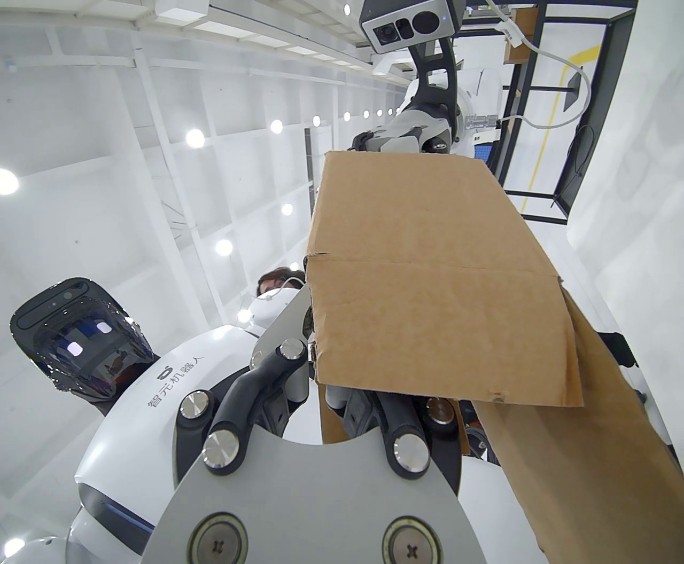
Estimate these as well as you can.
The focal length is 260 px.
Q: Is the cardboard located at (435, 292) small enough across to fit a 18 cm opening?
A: yes
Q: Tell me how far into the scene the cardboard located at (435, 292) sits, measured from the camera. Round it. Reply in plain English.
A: 7 cm from the camera.
